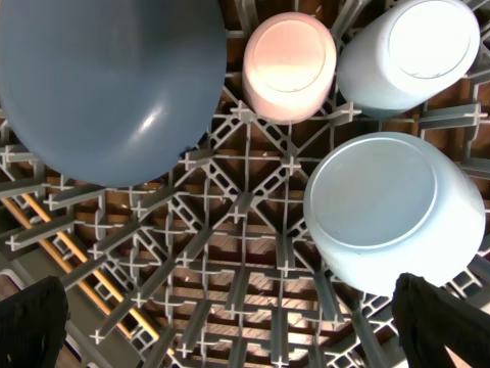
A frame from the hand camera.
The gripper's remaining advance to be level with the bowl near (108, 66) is 15.9 centimetres.
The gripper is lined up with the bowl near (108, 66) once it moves 7.7 centimetres left and 5.0 centimetres up.
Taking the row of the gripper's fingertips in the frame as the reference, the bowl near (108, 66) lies above it.
